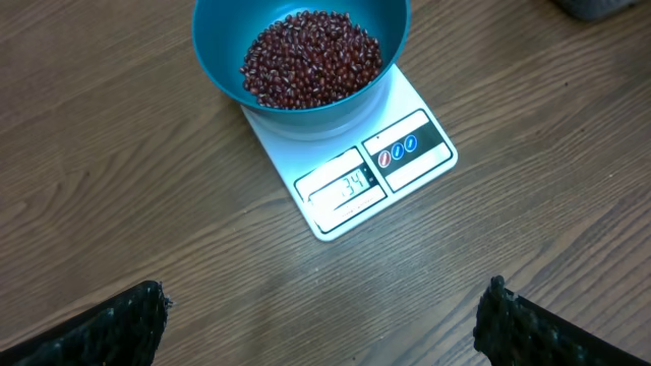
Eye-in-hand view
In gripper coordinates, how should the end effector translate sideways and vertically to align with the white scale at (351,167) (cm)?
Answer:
right by 2.3 cm, then down by 4.8 cm
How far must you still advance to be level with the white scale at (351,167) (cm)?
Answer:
21.1 cm
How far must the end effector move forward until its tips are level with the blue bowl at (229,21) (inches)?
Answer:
10.0 in
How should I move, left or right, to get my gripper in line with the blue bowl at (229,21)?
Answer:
left
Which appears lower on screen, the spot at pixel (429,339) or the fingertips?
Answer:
the spot at pixel (429,339)
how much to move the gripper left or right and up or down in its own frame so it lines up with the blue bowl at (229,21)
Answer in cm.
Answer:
left by 8.7 cm, then up by 7.3 cm
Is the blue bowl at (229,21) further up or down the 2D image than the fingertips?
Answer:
up
